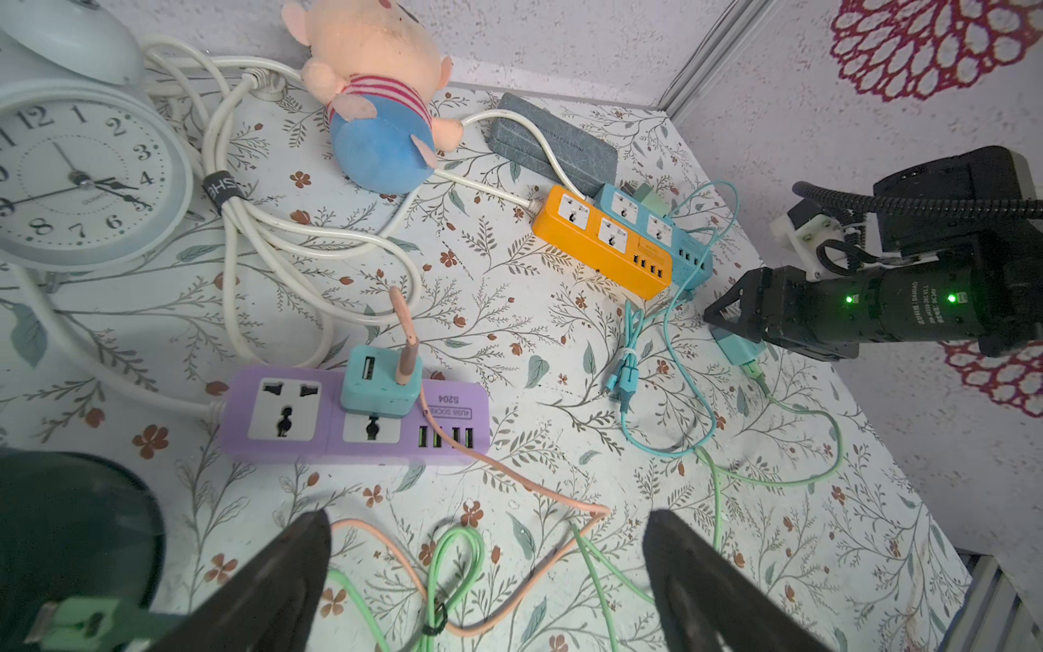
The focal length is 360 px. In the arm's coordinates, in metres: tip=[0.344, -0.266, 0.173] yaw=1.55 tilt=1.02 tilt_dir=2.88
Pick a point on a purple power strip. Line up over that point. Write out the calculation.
Purple power strip: at (350, 417)
Spot straight below the gripper: (403, 534)
Error right in the picture: about -0.043 m
Error up in the picture: about 0.057 m
Picture right, in the arm's axes = (cos(yaw), sin(yaw)) = (cos(1.55), sin(1.55)) = (0.021, 1.000)
Picture up, in the arm's axes = (-sin(yaw), cos(yaw)) = (-1.000, 0.021)
Move = error right * picture right + error up * picture up = -0.043 * (0.021, 1.000) + 0.057 * (-1.000, 0.021) = (-0.058, -0.042) m
Goal = tip + move = (0.344, -0.266) + (-0.058, -0.042) = (0.286, -0.308) m
Length of the move = sqrt((-0.058)^2 + (-0.042)^2) = 0.072 m
Already lined up (within 0.02 m)? 0.072 >= 0.02, so no
